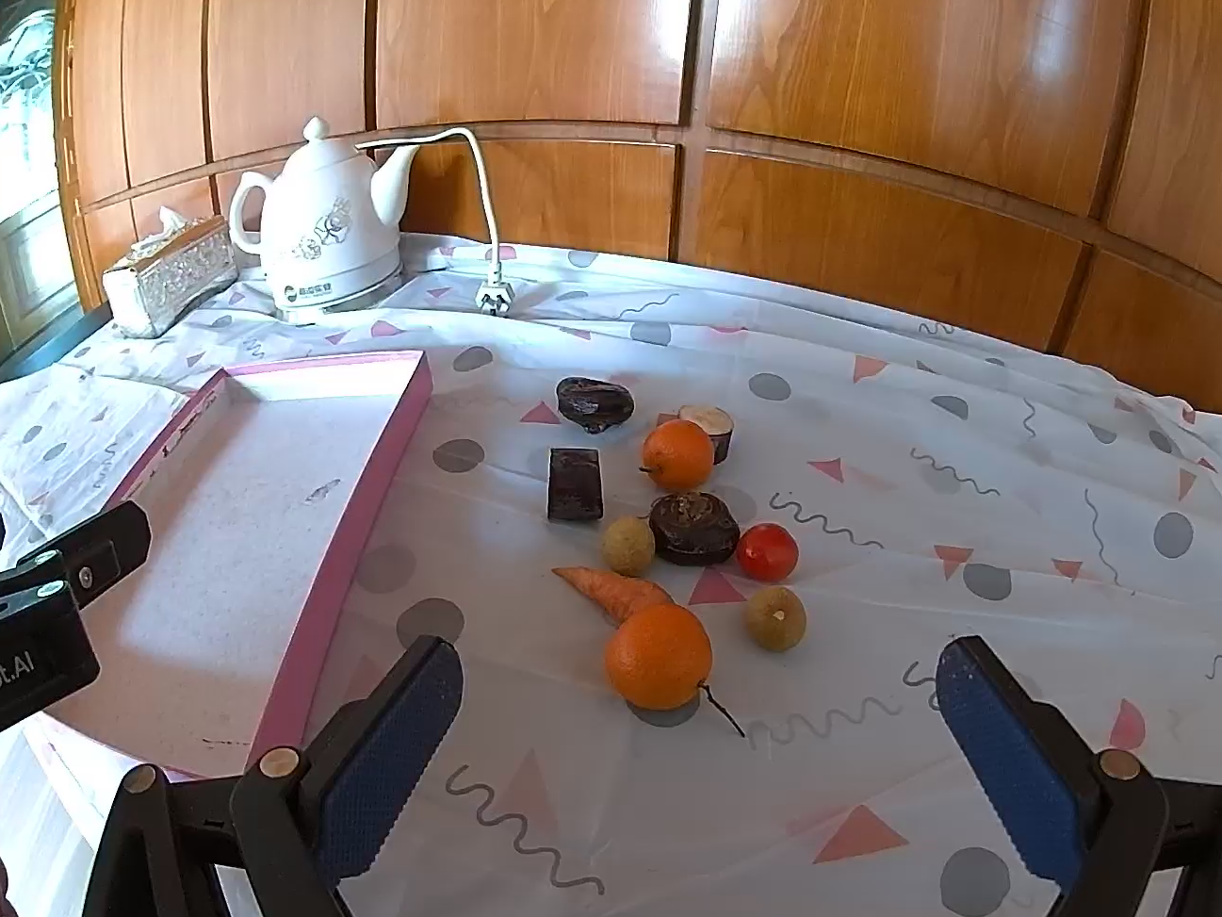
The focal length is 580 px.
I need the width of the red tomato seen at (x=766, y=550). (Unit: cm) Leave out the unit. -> 3.0
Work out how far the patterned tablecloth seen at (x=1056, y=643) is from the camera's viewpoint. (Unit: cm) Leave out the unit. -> 25.2
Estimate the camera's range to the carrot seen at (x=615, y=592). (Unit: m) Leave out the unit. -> 0.242
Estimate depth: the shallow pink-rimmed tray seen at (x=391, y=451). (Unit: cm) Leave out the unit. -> 29.3
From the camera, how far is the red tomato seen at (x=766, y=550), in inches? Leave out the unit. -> 10.5
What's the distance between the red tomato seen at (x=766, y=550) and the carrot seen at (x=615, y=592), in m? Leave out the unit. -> 0.073
